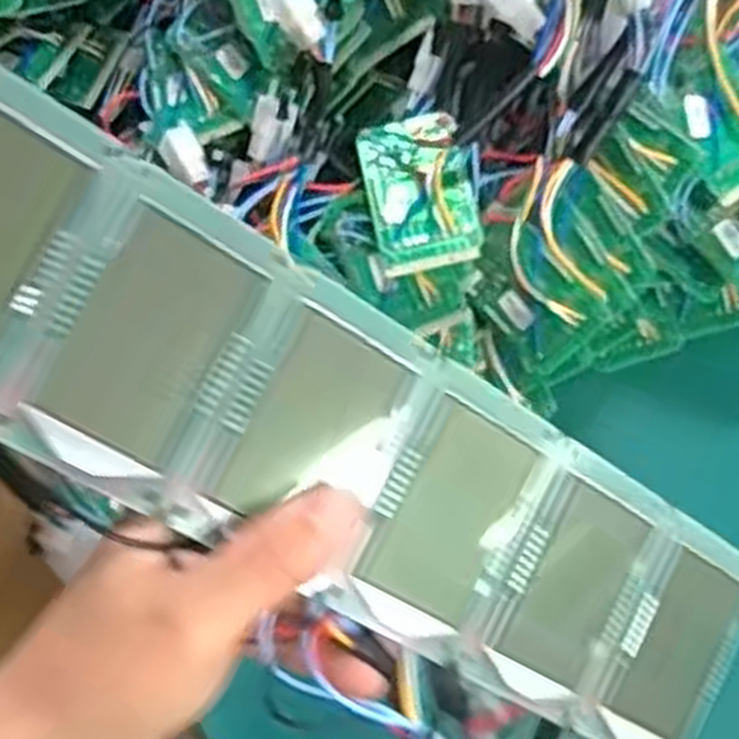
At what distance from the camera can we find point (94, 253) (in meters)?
0.249

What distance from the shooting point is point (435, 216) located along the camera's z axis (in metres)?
0.512

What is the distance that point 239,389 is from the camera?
0.264 m

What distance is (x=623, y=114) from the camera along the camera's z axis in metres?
0.515

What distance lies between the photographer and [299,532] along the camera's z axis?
259mm

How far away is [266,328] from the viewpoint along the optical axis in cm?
26.7

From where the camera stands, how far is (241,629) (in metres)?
0.253

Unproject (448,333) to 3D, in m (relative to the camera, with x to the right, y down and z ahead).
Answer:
(0.039, -0.018, 0.542)

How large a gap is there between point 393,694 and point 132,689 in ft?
0.275

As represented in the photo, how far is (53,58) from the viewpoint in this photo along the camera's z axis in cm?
58.9

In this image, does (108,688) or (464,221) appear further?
(464,221)

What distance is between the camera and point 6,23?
595 millimetres

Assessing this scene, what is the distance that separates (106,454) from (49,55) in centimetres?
40.9

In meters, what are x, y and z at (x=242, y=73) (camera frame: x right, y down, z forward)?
(-0.066, -0.151, 0.544)

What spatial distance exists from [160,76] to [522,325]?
0.785ft

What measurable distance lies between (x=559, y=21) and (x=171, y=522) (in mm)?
333

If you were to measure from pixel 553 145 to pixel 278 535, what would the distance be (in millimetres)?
324

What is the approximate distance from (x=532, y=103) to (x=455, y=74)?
42mm

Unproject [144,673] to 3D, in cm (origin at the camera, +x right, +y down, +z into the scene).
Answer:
(-5.4, 7.3, 24.8)

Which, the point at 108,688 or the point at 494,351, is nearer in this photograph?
the point at 108,688
